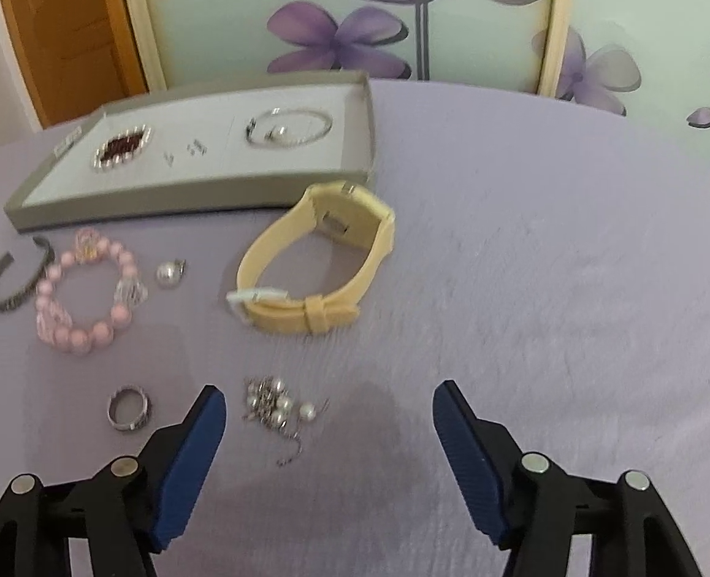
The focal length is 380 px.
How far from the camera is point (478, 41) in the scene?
0.60 metres

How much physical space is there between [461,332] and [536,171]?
0.555 feet

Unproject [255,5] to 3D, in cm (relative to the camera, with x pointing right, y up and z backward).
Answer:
(-17.7, 53.4, -54.7)

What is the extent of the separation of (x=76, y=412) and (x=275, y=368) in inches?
3.97

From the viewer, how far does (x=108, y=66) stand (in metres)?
1.02

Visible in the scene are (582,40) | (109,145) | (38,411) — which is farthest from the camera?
(582,40)

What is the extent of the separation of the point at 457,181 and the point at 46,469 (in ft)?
0.95

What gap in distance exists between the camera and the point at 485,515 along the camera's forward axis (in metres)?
0.07

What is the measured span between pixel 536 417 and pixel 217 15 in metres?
0.79

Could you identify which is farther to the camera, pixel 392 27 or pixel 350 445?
pixel 392 27

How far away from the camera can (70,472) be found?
0.12 metres

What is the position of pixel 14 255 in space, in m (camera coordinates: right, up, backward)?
(-0.266, 0.027, -0.206)

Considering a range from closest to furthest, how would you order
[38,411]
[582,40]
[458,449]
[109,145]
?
[458,449], [38,411], [109,145], [582,40]

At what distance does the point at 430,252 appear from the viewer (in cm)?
19.8

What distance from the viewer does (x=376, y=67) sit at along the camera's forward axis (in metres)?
0.66

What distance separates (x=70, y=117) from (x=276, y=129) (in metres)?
1.63

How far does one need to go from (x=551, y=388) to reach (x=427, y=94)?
0.32m

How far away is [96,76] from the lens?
3.428 ft

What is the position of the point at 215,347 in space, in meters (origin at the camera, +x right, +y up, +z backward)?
(-0.062, -0.027, -0.160)

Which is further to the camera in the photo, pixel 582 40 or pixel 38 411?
pixel 582 40

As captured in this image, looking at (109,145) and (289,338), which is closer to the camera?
(289,338)

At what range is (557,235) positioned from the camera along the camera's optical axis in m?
0.21

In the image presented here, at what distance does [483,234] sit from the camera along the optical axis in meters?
0.21
